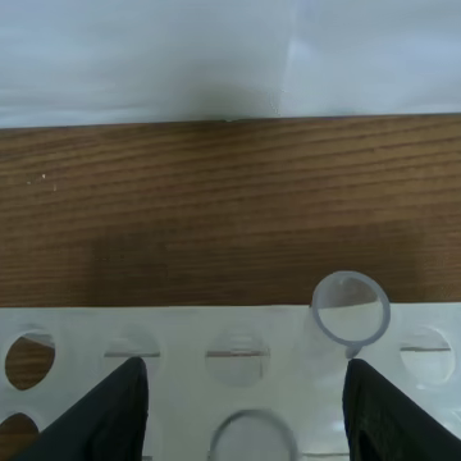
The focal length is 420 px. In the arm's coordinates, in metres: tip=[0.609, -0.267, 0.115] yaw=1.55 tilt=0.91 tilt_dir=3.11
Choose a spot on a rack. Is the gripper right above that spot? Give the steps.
Rack: pixel (85, 329)
Spot straight below the gripper: (242, 393)
Offset right in the image ≈ -0.049 m
Offset up in the image ≈ 0.016 m
Image right, in the arm's axes = (cos(yaw), sin(yaw)) = (cos(1.55), sin(1.55)) = (0.021, 1.000)
Image up, in the arm's axes = (-sin(yaw), cos(yaw)) = (-1.000, 0.021)
Move = offset right × image right + offset up × image up = -0.049 × (0.021, 1.000) + 0.016 × (-1.000, 0.021) = (-0.017, -0.049) m
New position = tip + move = (0.609, -0.267) + (-0.017, -0.049) = (0.592, -0.316) m
Length of the move = √((-0.017)² + (-0.049)²) = 0.052 m
Lined up (within 0.02 m)? 0.052 ≥ 0.02, so no
